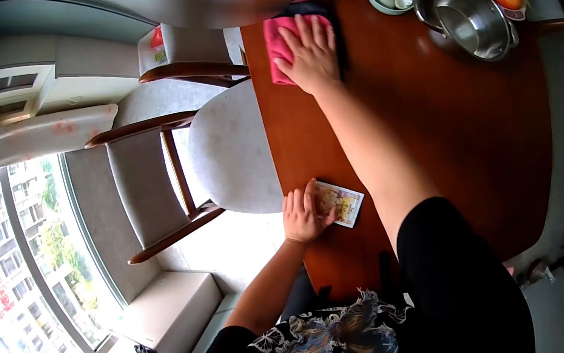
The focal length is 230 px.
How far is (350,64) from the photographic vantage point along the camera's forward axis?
0.423m

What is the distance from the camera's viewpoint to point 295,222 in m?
0.505

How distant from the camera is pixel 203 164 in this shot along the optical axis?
34.80 inches

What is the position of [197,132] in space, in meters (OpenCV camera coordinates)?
(-0.329, -0.170, 0.851)

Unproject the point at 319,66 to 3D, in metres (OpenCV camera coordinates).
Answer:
(0.068, -0.215, 0.412)

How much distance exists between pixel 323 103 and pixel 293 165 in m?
0.165

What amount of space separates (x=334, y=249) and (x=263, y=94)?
0.399m

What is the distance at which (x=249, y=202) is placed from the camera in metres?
0.863

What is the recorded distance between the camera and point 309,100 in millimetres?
464

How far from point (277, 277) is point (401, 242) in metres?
0.243

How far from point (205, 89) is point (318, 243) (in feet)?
3.757

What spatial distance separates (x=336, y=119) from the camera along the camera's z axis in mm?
380

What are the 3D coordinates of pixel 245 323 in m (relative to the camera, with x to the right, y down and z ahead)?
(-0.069, 0.255, 0.343)

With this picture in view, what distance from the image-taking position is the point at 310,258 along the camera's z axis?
560mm

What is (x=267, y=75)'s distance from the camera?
47.7 cm

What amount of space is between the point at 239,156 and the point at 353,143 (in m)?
0.540

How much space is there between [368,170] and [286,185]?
0.236 m

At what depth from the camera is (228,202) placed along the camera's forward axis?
2.948 feet
